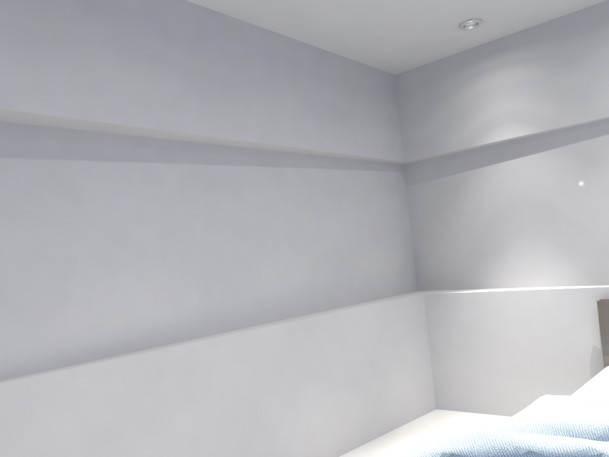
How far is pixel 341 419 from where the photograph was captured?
11.2 ft

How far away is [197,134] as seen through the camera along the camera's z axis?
2.86 meters

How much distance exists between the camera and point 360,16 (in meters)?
3.31

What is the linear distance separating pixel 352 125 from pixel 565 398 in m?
2.32

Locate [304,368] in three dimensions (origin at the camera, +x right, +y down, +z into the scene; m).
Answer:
(0.00, 0.86, 3.24)

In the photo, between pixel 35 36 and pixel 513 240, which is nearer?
pixel 35 36

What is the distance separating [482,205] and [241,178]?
1.98m

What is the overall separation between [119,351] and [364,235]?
6.92 feet

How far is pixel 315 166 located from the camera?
375 centimetres

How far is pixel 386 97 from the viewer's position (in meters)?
4.35

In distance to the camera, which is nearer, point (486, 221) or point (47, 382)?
point (47, 382)

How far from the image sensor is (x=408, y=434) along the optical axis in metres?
3.64

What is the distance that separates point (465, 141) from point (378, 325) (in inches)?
62.2

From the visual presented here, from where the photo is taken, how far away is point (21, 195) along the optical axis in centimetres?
232

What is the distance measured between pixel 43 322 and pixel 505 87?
3382 millimetres

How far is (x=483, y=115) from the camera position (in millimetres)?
3993

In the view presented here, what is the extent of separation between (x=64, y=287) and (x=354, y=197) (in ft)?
7.39

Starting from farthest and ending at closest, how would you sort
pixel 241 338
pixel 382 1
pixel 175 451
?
1. pixel 382 1
2. pixel 241 338
3. pixel 175 451

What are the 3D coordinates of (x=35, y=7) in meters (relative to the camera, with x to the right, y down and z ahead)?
(-1.16, -0.96, 2.28)

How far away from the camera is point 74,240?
2.46m

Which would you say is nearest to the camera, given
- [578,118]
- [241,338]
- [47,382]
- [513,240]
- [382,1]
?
[47,382]

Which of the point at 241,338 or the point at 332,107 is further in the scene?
the point at 332,107

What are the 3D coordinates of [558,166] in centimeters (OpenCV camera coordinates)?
(179, -44, 372)
